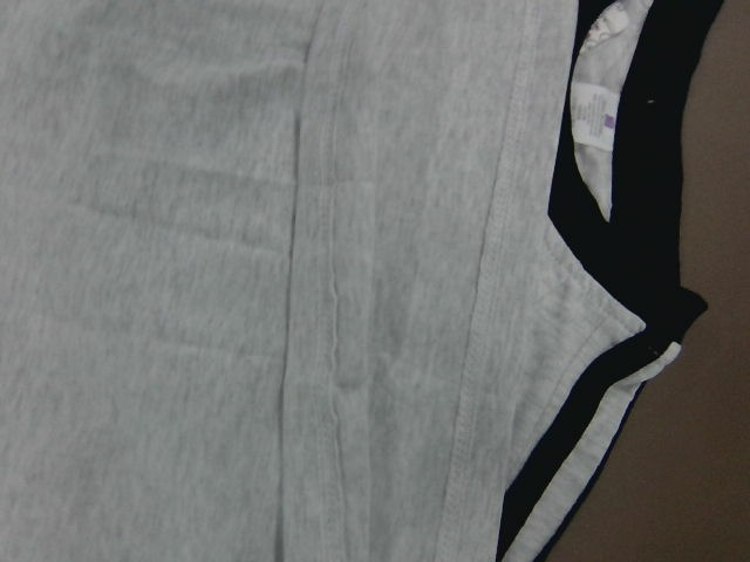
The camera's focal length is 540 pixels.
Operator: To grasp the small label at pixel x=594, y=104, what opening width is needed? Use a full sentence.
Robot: The width of the small label at pixel x=594, y=104 is 1.9 cm.
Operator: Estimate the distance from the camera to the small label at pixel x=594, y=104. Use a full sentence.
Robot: The camera sees the small label at pixel x=594, y=104 at a depth of 22.2 cm.
